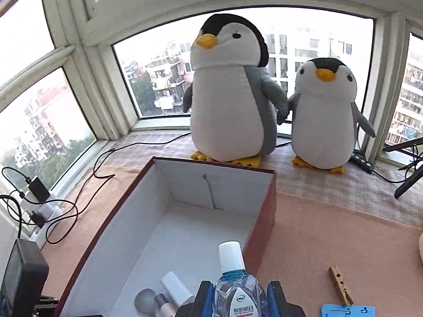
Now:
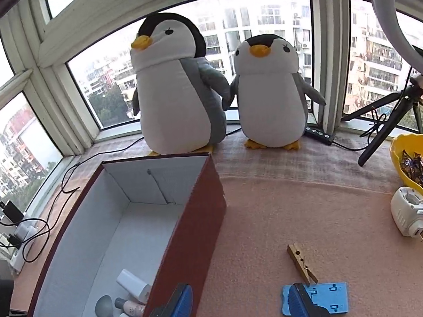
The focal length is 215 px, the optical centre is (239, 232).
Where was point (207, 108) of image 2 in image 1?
[263, 119]
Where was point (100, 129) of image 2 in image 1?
[139, 117]
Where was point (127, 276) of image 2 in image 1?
[173, 279]
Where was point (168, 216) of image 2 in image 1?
[215, 222]
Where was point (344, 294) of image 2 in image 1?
out of view
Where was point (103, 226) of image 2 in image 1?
[145, 222]
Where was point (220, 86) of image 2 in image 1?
[278, 99]
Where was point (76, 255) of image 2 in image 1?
[116, 249]
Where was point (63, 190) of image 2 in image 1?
[95, 175]
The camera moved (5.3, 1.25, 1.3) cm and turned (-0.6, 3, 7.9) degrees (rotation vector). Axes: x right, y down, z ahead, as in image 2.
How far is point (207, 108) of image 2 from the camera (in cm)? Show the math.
Match in image 1: (263, 119)
Lens distortion: too large to triangulate
Depth ≈ 33.3 cm
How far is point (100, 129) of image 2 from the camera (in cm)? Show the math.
Match in image 1: (139, 117)
Lens distortion: too large to triangulate
Depth ≈ 53.7 cm
